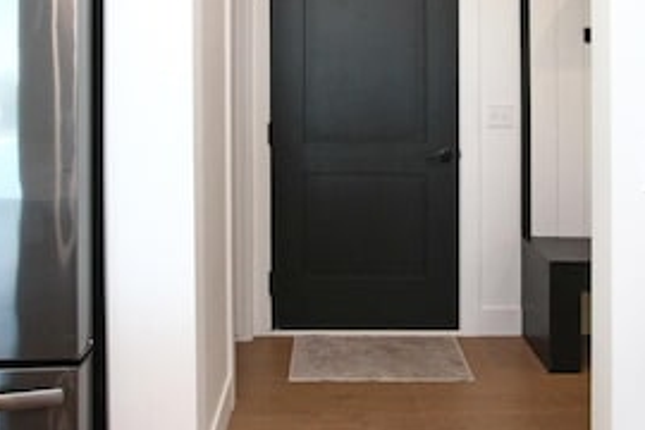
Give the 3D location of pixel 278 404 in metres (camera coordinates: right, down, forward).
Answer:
(-0.17, 0.75, 3.56)

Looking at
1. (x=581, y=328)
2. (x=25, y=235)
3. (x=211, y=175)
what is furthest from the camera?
(x=581, y=328)

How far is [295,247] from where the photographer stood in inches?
178

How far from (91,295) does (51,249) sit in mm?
180

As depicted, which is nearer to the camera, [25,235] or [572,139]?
[25,235]

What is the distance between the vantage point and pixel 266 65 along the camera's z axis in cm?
439

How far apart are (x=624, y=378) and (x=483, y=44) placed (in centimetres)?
272

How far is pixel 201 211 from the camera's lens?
205 centimetres

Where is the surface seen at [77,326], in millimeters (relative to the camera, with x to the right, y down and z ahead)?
(-500, 224, 1842)

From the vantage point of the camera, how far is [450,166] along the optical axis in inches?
176

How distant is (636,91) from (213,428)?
1785 millimetres

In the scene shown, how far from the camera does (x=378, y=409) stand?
3.50m

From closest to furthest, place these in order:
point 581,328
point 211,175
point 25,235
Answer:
point 25,235 → point 211,175 → point 581,328

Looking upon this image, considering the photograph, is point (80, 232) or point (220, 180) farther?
point (220, 180)

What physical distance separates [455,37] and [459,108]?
36cm

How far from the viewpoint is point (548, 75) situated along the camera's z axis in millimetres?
4410

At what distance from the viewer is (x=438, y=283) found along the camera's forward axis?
4.53 meters

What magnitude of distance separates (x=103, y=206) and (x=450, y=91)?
280cm

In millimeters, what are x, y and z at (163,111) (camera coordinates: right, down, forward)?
(-344, -228, 1915)

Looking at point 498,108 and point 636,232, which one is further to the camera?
point 498,108

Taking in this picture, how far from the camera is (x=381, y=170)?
14.7ft

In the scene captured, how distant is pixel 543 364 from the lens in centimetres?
401

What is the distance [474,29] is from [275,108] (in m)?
1.08
